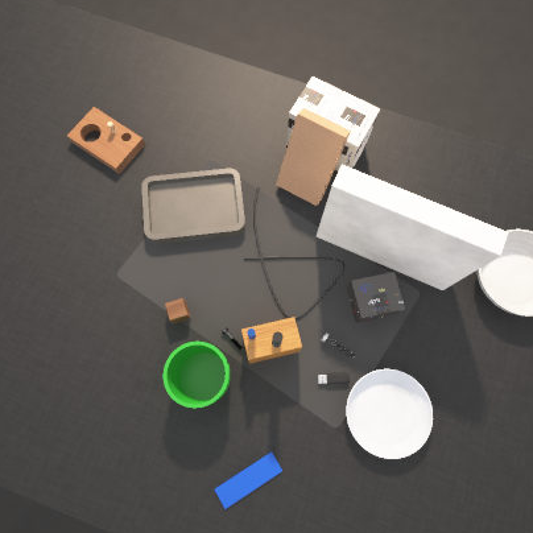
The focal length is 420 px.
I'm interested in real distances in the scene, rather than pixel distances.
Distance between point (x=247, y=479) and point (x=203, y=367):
16 centimeters
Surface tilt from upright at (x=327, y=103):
90 deg
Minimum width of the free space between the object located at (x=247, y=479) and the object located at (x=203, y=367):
10 centimeters
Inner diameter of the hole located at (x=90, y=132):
3 centimeters
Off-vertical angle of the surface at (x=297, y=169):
27 deg
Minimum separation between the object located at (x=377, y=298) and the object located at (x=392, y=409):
7 centimeters
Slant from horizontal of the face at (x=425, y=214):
0 deg
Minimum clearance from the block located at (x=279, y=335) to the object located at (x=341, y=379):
4 centimeters
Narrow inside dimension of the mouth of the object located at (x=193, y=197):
9 centimeters
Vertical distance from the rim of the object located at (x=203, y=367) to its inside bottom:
6 centimeters
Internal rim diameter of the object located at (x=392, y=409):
11 centimeters
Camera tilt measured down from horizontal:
72 deg
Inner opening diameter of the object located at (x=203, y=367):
7 centimeters
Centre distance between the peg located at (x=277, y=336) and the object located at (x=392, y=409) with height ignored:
18 centimeters
